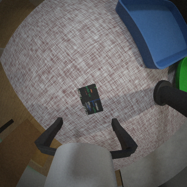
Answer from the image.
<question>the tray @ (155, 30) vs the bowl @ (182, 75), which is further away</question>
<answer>I think the bowl.</answer>
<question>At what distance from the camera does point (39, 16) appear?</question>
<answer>I'd estimate 16.4 cm.</answer>
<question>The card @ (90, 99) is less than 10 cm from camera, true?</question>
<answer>no</answer>
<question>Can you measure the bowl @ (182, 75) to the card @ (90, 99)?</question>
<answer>Just about 39.3 cm.</answer>
